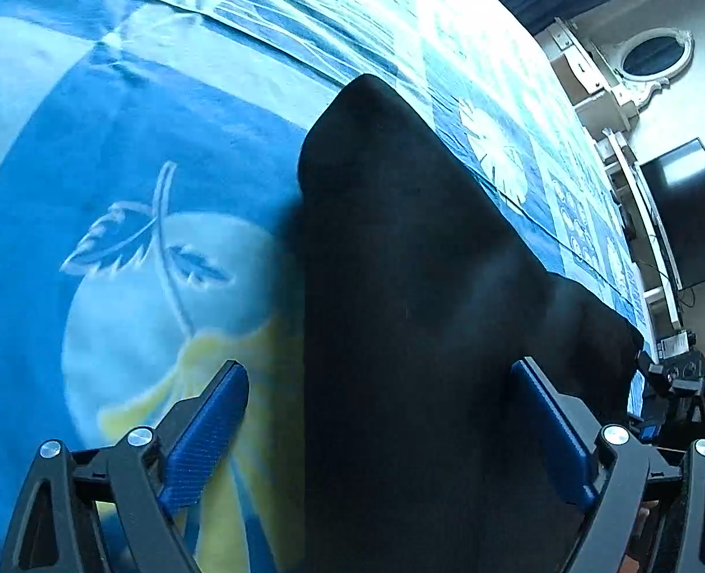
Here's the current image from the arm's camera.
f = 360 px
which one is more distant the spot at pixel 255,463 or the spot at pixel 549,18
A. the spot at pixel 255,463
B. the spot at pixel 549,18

B

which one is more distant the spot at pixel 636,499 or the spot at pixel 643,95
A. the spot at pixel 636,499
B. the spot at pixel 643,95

B

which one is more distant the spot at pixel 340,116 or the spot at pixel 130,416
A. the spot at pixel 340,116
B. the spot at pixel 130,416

A

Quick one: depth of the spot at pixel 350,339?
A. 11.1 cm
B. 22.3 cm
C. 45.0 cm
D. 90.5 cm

A

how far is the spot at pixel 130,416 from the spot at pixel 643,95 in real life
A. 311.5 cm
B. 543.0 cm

A

